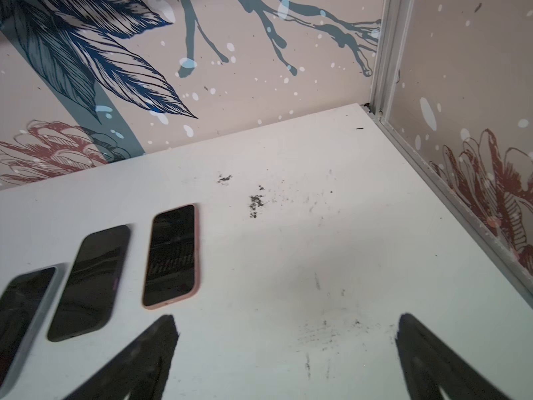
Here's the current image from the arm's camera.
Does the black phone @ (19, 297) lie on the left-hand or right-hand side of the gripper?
Easy: left.
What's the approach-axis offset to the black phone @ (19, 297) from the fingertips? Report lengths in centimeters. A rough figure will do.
17 centimeters.
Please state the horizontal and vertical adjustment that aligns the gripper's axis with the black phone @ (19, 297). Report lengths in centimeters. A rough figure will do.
Go 38 centimeters left and 18 centimeters down.
